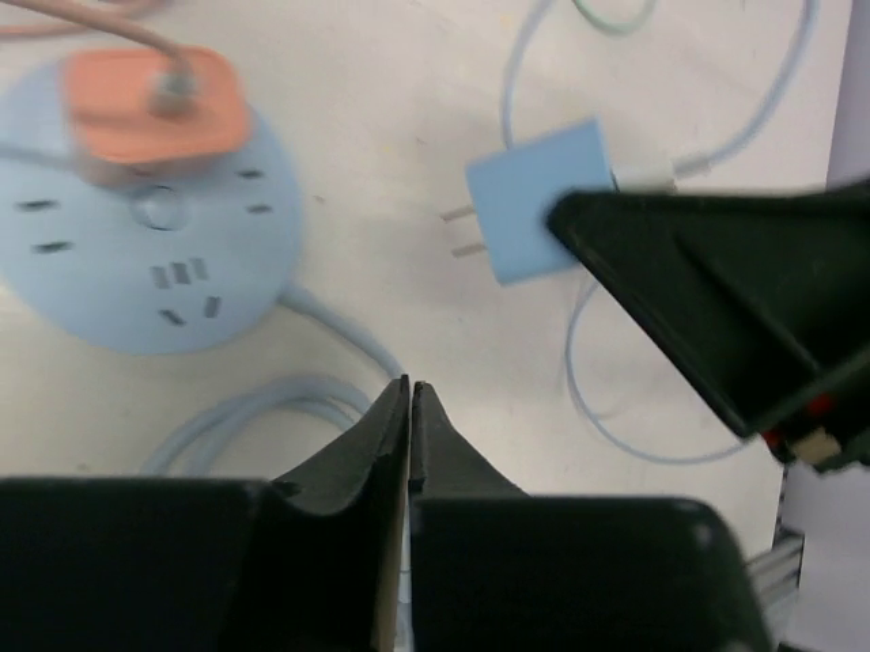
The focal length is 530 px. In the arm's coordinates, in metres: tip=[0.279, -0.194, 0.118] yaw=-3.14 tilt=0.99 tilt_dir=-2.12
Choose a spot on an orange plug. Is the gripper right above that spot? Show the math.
Orange plug: at (157, 102)
Going straight down, the gripper lands at: (266, 351)
Offset right in the image ≈ -0.056 m
Offset up in the image ≈ 0.077 m
Image right, in the arm's axes = (cos(yaw), sin(yaw)) = (cos(-3.14), sin(-3.14)) = (-1.000, -0.002)
Image up, in the arm's axes = (-sin(yaw), cos(yaw)) = (0.002, -1.000)
Move = offset right × image right + offset up × image up = -0.056 × (-1.000, -0.002) + 0.077 × (0.002, -1.000) = (0.056, -0.077) m
New position = tip + move = (0.279, -0.194) + (0.056, -0.077) = (0.335, -0.271) m
Length of the move = √(0.056² + (-0.077)²) = 0.095 m
Lined up (within 0.02 m)? 0.095 ≥ 0.02, so no
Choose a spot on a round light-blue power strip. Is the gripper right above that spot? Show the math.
Round light-blue power strip: at (151, 260)
Going straight down, the gripper lands at: (266, 351)
Offset right in the image ≈ -0.051 m
Offset up in the image ≈ 0.037 m
Image right, in the arm's axes = (cos(yaw), sin(yaw)) = (cos(-3.14), sin(-3.14)) = (-1.000, -0.002)
Image up, in the arm's axes = (-sin(yaw), cos(yaw)) = (0.002, -1.000)
Move = offset right × image right + offset up × image up = -0.051 × (-1.000, -0.002) + 0.037 × (0.002, -1.000) = (0.051, -0.037) m
New position = tip + move = (0.279, -0.194) + (0.051, -0.037) = (0.330, -0.231) m
Length of the move = √(0.051² + (-0.037)²) = 0.063 m
Lined up (within 0.02 m)? 0.063 ≥ 0.02, so no
